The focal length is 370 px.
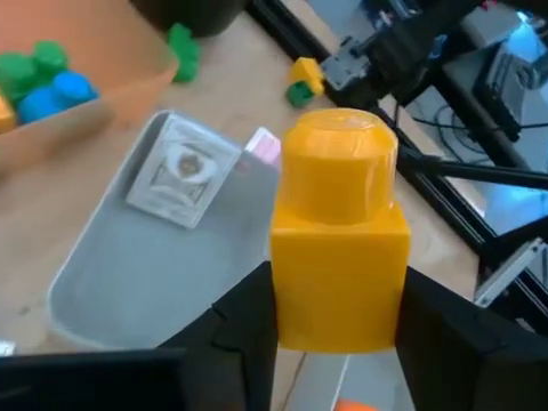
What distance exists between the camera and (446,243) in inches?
23.69

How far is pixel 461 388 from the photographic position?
6.2cm

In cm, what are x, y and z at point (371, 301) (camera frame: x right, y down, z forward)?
(2.3, 2.3, 8.6)

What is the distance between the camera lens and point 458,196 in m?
0.645

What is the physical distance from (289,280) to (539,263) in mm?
3308

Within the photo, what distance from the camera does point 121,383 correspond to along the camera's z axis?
36mm

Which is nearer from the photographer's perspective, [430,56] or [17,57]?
[17,57]

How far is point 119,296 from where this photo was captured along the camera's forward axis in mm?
305

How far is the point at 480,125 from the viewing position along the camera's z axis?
79.9 centimetres

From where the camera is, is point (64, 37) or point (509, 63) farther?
point (509, 63)

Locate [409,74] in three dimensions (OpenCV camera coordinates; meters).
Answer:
(0.203, -0.196, 0.543)

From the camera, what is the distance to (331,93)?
59.4cm

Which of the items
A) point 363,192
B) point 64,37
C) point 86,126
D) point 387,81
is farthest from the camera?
point 387,81

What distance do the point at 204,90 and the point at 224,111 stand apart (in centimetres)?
3.4

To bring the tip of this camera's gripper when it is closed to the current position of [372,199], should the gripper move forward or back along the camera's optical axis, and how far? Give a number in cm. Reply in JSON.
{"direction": "back", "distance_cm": 2.7}

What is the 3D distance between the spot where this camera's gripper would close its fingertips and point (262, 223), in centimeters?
27.4

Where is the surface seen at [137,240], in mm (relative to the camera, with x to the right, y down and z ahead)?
(-120, 31, 333)

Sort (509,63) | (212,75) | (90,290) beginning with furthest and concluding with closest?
(509,63) > (212,75) > (90,290)

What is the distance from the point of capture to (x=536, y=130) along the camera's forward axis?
0.921m

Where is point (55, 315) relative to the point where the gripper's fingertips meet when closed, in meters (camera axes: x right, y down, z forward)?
(-0.156, 0.050, 0.134)

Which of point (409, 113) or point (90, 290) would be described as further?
point (409, 113)

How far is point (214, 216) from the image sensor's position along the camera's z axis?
38.1cm

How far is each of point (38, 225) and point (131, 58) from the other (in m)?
0.194

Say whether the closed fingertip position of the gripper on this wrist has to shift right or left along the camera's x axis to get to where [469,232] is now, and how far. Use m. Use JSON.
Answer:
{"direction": "right", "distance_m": 0.325}

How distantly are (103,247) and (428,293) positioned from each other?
294 mm

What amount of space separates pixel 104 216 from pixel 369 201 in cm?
26.0

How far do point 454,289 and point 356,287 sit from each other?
0.552 meters
